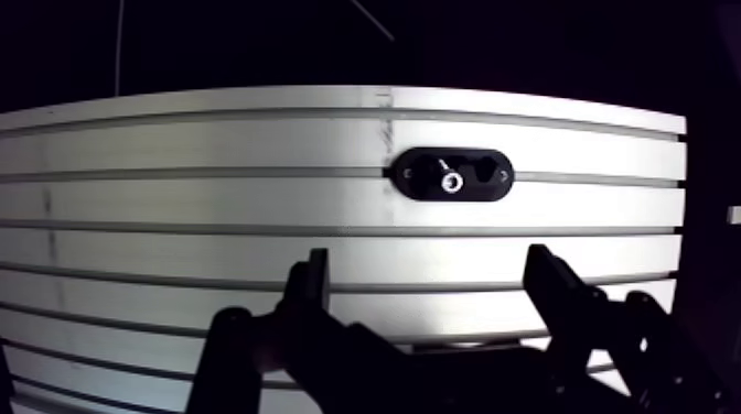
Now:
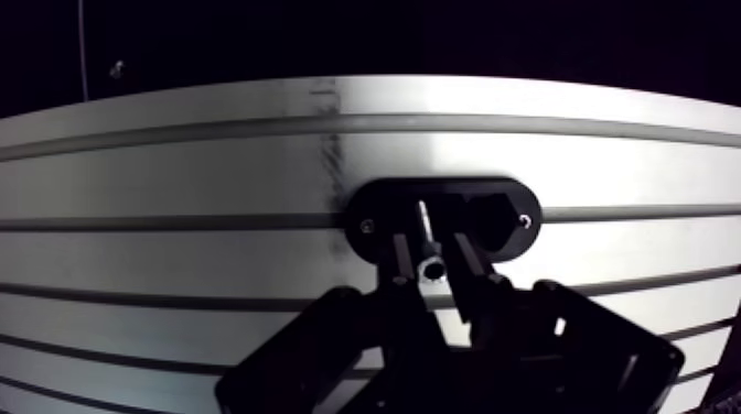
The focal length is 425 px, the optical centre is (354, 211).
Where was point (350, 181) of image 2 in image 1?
[397, 147]
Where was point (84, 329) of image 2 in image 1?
[182, 258]
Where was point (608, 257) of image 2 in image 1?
[563, 208]
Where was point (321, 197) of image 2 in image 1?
[378, 157]
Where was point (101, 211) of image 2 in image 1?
[222, 163]
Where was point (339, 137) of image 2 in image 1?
[391, 121]
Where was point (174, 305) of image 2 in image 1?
[266, 234]
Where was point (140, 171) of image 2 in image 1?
[258, 135]
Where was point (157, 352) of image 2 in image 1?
[244, 274]
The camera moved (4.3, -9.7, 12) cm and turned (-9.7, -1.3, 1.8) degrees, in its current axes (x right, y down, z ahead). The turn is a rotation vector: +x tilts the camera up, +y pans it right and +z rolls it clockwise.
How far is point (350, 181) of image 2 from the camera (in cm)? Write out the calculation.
In image 1: (397, 147)
Lens distortion: small
Corrected for the turn = (397, 147) rotated by (9.7, 1.3, -1.8) degrees = (405, 69)
Disparity in y = 69 - 181 = -112 px
Pixels from centre = 69 - 211 = -142 px
Depth = (focal length * move down - pixels from centre * move ahead) / disparity = (425 * (-9.7) - (-142) * 12) / (-112) = (-4122.5 - (-1704)) / (-112) = -2418.5 / (-112) = 21.6 cm
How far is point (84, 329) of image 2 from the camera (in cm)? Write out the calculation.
In image 1: (182, 258)
Lens distortion: too large to triangulate
Depth by eye: about 24.4 cm
